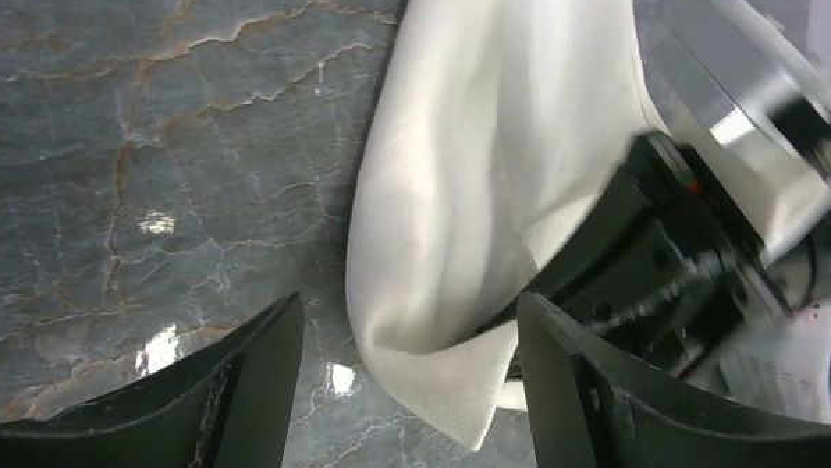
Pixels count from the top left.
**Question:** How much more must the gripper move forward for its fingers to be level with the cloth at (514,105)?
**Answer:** 14.0 cm

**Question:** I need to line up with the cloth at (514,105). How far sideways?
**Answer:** 5.0 cm to the right

